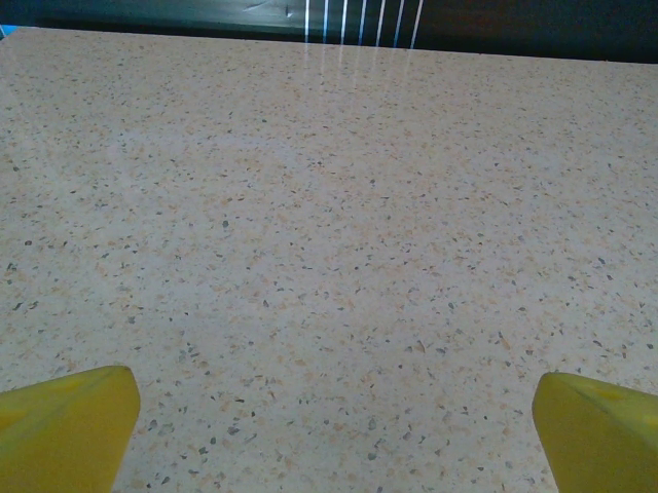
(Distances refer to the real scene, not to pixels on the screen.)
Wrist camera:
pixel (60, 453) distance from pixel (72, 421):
5 millimetres
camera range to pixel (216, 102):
305 millimetres
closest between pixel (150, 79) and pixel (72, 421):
Pixel (72, 421)
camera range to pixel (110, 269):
197 millimetres
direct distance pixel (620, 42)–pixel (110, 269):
529 millimetres
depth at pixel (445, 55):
390 millimetres
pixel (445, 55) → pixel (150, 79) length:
273 millimetres
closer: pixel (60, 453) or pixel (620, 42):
Pixel (60, 453)
